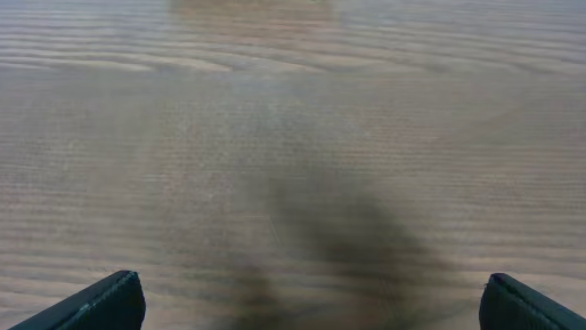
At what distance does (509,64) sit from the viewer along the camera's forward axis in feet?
1.002

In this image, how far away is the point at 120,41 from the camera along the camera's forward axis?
31.5 centimetres

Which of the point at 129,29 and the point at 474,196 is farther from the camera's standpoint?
the point at 129,29

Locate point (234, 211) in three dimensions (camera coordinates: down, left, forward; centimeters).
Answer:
(2.8, 3.5, 22.5)

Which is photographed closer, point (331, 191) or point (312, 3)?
point (331, 191)

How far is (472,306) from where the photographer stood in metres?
0.193

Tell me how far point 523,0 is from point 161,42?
1.167 ft

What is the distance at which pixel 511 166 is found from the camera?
0.245 metres

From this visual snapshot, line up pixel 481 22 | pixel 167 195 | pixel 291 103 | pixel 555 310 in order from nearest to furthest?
pixel 555 310, pixel 167 195, pixel 291 103, pixel 481 22

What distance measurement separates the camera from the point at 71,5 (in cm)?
34.4

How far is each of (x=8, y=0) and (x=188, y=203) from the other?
29.0cm

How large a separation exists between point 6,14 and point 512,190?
436 mm

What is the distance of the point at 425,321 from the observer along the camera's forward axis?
0.189m

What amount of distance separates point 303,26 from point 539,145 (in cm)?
21.3

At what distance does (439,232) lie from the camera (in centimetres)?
21.7

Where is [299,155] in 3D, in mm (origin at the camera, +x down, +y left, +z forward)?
(-6, -4, 248)

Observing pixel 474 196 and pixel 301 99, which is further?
pixel 301 99

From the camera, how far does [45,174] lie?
9.40 inches

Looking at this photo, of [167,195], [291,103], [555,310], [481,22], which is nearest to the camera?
[555,310]

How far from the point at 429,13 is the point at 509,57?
3.37 inches

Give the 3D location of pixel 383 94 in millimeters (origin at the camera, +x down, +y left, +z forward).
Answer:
(-55, -70, 283)

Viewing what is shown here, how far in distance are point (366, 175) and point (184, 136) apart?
12.6cm

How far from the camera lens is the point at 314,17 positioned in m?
0.339
